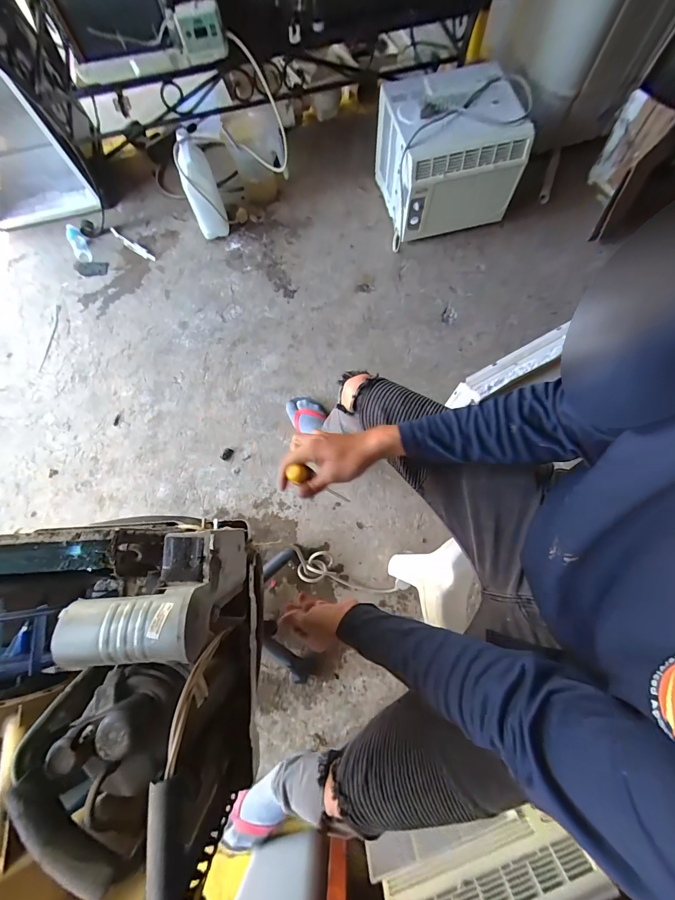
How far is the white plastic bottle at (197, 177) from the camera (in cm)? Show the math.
Edge pixels: (178, 128), (218, 238)
Actual size ≈ 43.6 cm
Size in the image = √((218 - 178)² + (238 - 128)²) = 117 px
Focal length ≈ 350 px
Depth = focal length · actual size / size in the image = 350 · 43.6 / 117 = 130.4 cm
